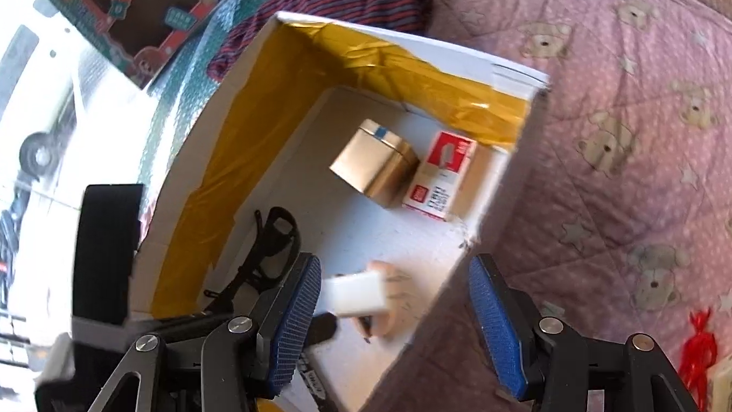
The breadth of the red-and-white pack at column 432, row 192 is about 0.036 m.
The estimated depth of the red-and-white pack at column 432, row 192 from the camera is 0.262 m.
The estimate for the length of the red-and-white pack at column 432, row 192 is 0.070 m.
